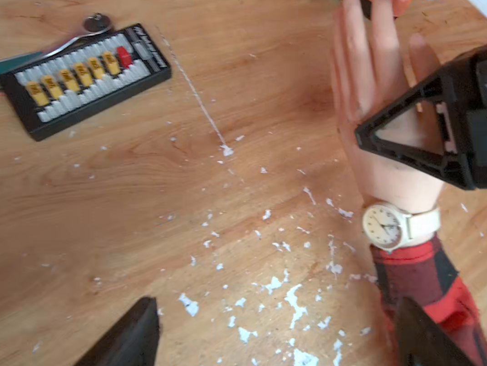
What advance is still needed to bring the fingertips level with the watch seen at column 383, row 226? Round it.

Approx. 12 centimetres.

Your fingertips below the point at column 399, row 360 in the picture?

No.

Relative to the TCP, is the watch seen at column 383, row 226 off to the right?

Yes.

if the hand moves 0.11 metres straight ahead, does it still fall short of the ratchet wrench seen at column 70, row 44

Yes.

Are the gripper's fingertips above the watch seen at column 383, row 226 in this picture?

No.

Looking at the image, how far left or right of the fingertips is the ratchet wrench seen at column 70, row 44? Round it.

22 centimetres left, roughly.

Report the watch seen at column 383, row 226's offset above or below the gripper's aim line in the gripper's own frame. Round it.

You'd move 8 centimetres down.

